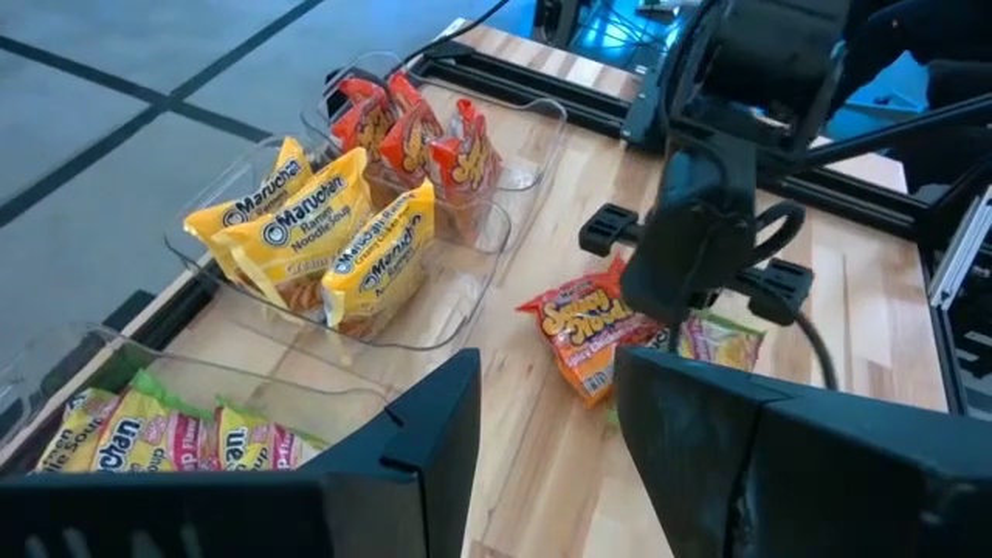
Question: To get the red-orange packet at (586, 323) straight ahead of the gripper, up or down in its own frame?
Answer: Down.

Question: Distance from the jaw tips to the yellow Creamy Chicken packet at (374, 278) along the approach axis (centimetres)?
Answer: 28.9 centimetres.

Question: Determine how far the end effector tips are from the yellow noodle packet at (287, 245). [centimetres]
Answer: 38.0 centimetres.

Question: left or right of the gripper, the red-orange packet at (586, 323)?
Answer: Right.

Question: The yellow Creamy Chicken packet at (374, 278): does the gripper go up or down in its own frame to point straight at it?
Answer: Down.

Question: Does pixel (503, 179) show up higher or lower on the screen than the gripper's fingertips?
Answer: Higher.

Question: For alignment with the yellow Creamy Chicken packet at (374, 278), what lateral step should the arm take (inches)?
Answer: Left: 4.5 inches.

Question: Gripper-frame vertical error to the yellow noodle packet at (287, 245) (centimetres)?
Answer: Down: 6.1 centimetres.

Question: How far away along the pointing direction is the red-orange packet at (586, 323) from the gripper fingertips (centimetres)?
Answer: 33.8 centimetres.

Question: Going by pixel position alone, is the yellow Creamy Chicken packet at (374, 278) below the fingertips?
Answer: No.

